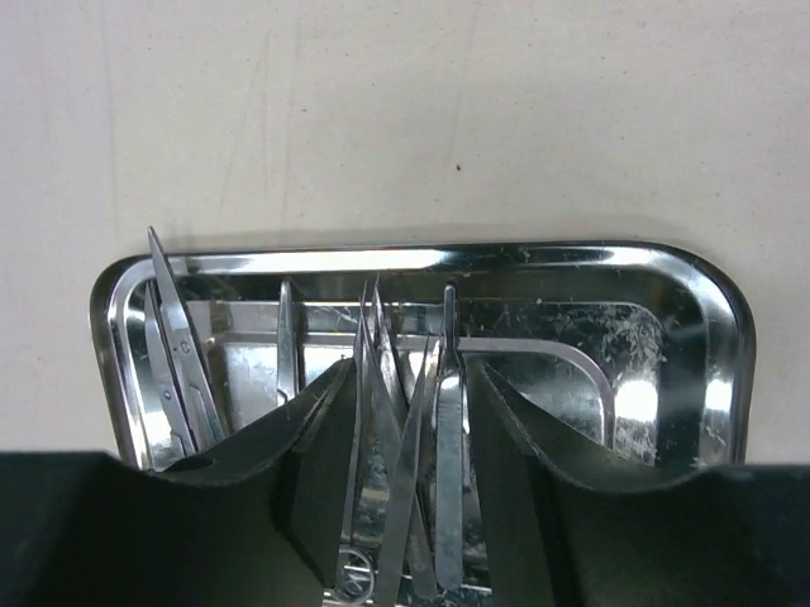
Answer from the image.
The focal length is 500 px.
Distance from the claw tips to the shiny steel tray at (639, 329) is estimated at 0.074 m.
